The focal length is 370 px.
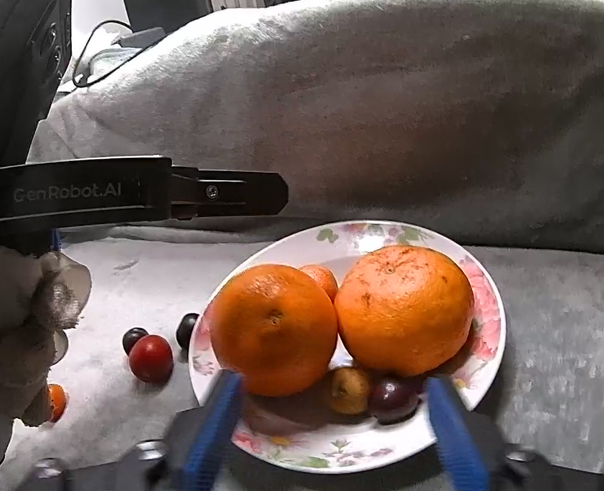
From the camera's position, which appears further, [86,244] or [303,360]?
[86,244]

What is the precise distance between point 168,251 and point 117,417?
0.620 feet

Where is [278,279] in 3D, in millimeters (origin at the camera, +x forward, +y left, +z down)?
(161, 10, 15)

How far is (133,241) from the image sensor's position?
1.329 feet

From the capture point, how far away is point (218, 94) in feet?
0.842

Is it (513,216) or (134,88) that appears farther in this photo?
(134,88)

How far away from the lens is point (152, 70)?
0.889 feet

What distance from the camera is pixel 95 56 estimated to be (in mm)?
321

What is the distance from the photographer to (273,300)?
152mm

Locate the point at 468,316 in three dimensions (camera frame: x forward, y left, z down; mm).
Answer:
(159, -79, 33)

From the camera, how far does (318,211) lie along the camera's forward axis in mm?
296

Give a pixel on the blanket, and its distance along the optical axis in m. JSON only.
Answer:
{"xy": [597, 386], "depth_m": 0.141}

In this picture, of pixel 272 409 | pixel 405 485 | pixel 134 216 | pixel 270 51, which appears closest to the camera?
pixel 134 216

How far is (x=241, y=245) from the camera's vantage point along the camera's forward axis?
0.338 metres

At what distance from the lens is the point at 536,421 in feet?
0.462

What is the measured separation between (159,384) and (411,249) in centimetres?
18.5

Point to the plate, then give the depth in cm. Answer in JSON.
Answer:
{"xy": [494, 350], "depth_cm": 15.4}

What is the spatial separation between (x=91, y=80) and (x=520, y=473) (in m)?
0.435

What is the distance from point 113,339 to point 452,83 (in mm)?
319
